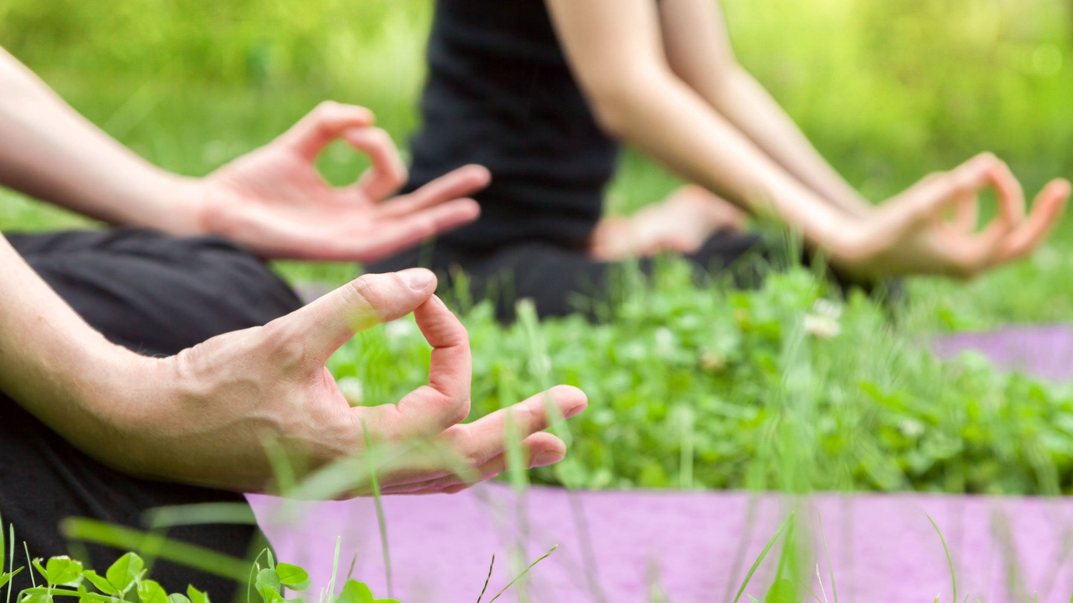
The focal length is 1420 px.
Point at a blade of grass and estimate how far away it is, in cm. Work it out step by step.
Pixel: (155, 545)
Endpoints: (61, 524), (246, 571)
Span in pixels = sqrt((246 - 61)^2 + (571 - 524)^2) = 191 px
Actual span ≈ 6.0 cm
Distance = focal length * actual span / span in pixels = 1420 * 6.0 / 191 = 44.6 cm
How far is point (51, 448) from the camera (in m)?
0.47
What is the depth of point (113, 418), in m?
0.45
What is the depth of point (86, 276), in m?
0.54
